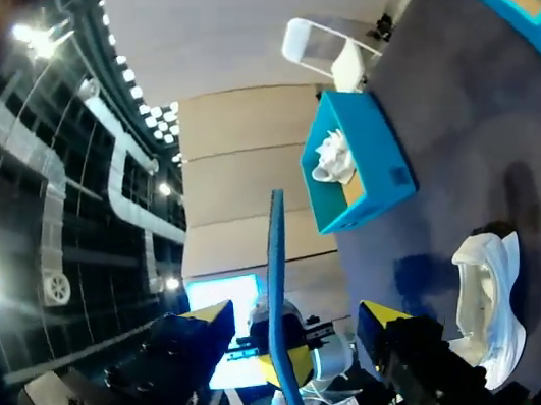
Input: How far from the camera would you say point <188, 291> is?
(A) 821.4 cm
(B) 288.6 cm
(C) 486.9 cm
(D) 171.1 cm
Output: (D) 171.1 cm
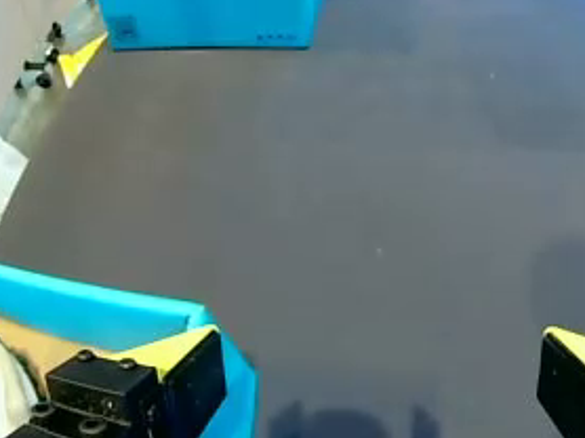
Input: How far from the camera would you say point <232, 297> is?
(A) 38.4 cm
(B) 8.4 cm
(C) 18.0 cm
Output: (A) 38.4 cm
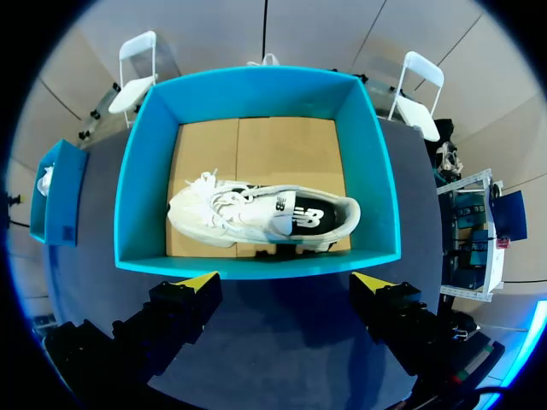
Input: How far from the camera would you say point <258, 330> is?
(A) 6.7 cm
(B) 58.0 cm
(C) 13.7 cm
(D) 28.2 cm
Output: (D) 28.2 cm
